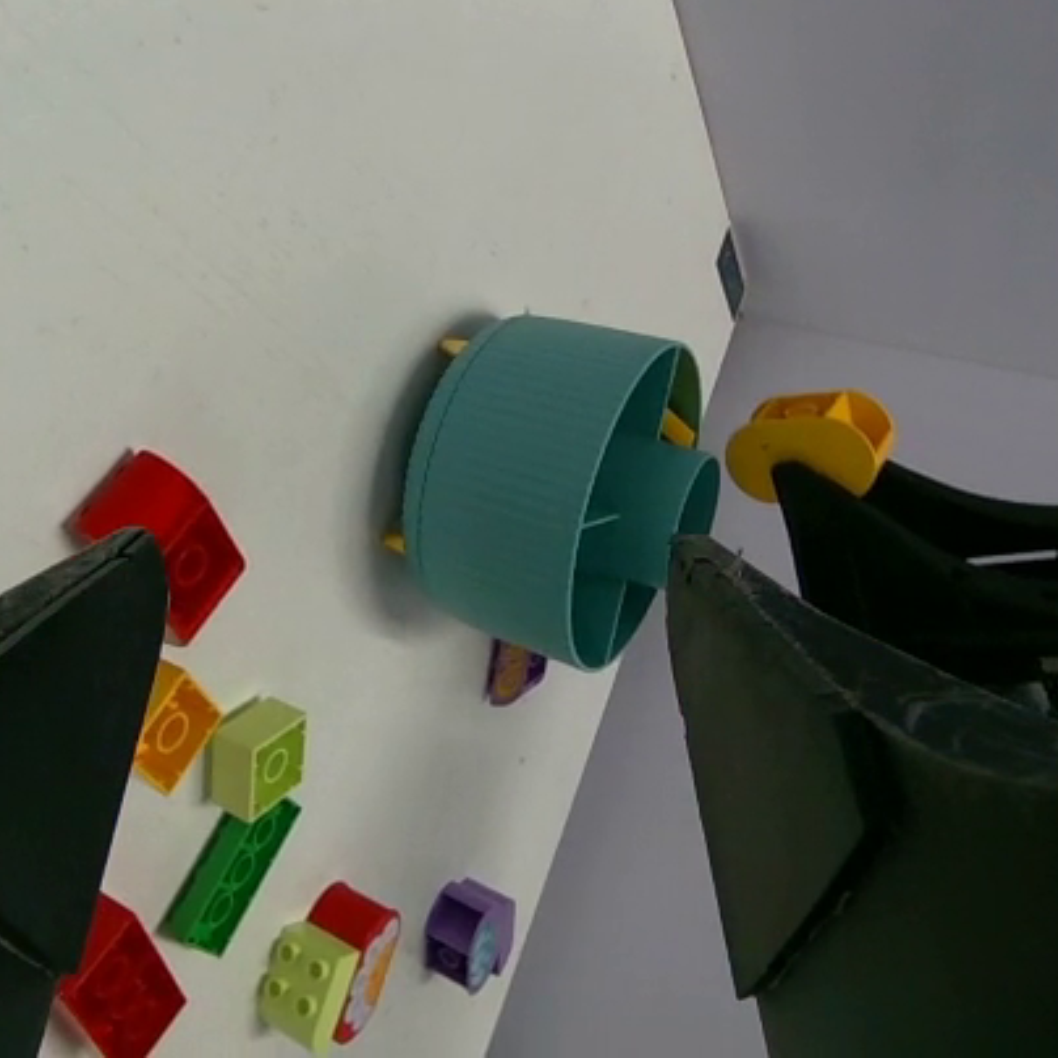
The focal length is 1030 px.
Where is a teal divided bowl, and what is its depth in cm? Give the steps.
Location: (548, 493)
Opposite edges: (510, 641), (613, 330)
Size in pixels = √((613 - 510)² + (641 - 330)²) = 328 px
Real size ≈ 13.7 cm
Distance = focal length × real size / size in pixels = 1030 × 13.7 / 328 = 43.0 cm
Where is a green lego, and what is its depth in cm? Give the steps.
Location: (239, 855)
Opposite edges: (189, 944), (257, 820)
Size in pixels = √((257 - 189)² + (944 - 820)²) = 141 px
Real size ≈ 5.1 cm
Distance = focal length × real size / size in pixels = 1030 × 5.1 / 141 = 37.3 cm
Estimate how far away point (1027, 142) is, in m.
0.606
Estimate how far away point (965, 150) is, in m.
0.631
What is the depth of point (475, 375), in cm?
42.6
